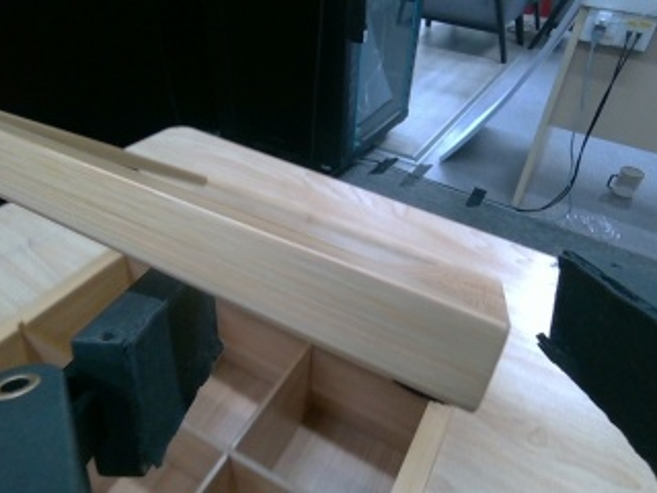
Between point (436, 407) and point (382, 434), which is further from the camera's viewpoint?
point (382, 434)

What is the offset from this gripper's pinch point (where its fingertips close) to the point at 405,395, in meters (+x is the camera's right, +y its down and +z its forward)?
(0.029, 0.073, 0.130)

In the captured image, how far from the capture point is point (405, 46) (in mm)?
1873

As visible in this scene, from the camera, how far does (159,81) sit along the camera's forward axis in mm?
1300

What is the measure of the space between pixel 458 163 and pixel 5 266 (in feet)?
5.967

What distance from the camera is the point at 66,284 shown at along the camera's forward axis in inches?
10.48

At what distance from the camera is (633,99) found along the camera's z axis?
51.64 inches

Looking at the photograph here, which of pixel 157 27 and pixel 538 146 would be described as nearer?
pixel 157 27

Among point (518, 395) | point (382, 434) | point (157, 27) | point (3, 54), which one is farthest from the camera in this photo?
point (157, 27)

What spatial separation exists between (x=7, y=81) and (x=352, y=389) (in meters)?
1.058

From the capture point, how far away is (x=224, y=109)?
155.5cm

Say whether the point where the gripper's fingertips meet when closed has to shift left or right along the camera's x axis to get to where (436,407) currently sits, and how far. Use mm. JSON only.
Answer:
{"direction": "right", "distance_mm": 37}

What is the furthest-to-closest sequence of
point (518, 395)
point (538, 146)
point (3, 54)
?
point (538, 146) → point (3, 54) → point (518, 395)

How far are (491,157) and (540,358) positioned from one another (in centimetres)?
184.3

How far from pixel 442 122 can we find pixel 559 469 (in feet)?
7.075

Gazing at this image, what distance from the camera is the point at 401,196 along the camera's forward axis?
1.734 meters

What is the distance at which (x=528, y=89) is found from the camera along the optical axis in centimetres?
267.1

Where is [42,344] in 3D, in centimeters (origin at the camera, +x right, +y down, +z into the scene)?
(-15.3, 5.2, 24.4)

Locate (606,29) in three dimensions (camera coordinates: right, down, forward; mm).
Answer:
(792, -617, 1227)

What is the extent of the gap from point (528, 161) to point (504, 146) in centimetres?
52.0

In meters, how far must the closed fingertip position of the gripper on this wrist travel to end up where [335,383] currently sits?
0.167

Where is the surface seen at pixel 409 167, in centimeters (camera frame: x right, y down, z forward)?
(35.0, -34.0, 190.2)

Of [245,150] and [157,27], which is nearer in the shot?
[245,150]

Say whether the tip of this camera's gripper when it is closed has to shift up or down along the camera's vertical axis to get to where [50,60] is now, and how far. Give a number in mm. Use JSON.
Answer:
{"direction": "up", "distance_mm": 422}

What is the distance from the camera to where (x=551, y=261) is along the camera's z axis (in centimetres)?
40.5

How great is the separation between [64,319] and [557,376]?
0.323m

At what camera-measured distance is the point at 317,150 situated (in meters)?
1.552
